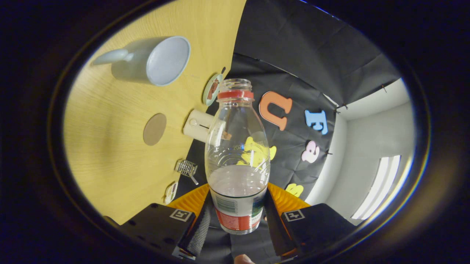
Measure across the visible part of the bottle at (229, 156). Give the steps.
Physical size ≈ 5.6 cm
Endpoints: (205, 156), (269, 156)
Size in pixels = 269 - 205 = 64 px
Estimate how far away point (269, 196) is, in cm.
10.6
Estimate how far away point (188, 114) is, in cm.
42.7
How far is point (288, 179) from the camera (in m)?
1.02
